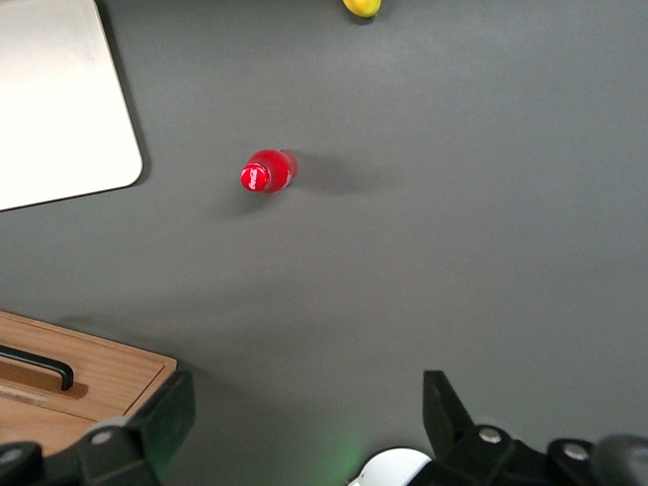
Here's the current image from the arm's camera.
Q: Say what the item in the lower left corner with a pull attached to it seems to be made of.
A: It seems to be made of wood.
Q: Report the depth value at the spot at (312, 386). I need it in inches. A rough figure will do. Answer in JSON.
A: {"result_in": 26}
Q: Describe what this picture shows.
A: A small red bottle stands on a plain grey surface, with a wooden piece with a black handle, a flat pale panel, part of a yellow object and black gripper parts around the edges.
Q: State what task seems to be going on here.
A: The gripper may be about to pick up an object, but no task is clearly under way.
